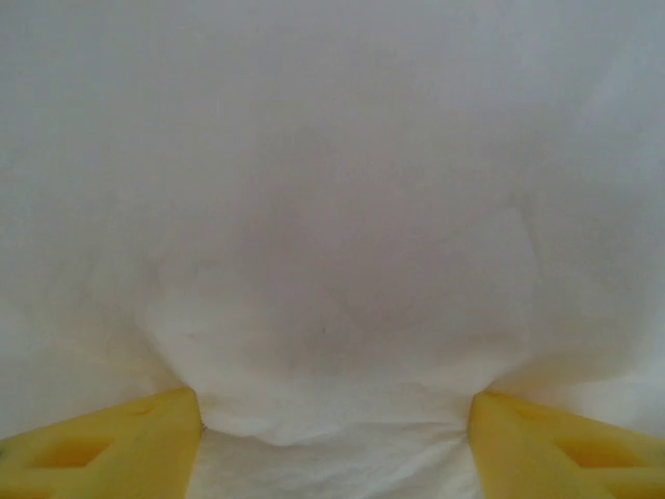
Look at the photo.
estimated depth of the spot at (256, 241): 85 millimetres.
distance camera to the spot at (606, 145): 78 millimetres.
depth of the spot at (207, 227): 84 millimetres.
the spot at (223, 243)–the spot at (430, 263) distance: 43 millimetres.
viewer distance to the spot at (530, 138): 78 millimetres.
